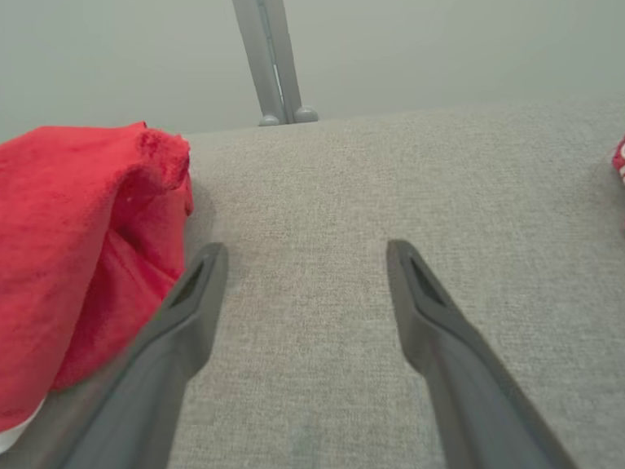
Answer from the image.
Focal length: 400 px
Who's closer to the camera, pixel 437,215 or pixel 449,283?
pixel 449,283

camera to pixel 547,182 distance pls
Report lengths in cm. A rough figure will do.
about 24 centimetres

Next: depth of pixel 161,81 minus depth of pixel 111,325. Report lengths in cm. A rough figure will do.
about 49 centimetres

nearer the camera? pixel 517,278 or pixel 367,28
pixel 517,278

Pixel 437,215 and pixel 517,278: distance? Report lengths in cm. A rough figure will do.
about 6 centimetres

Compute the norm of the vector from pixel 449,283 to pixel 161,81. Report lengths in cm. A rough figure will do.
about 64 centimetres

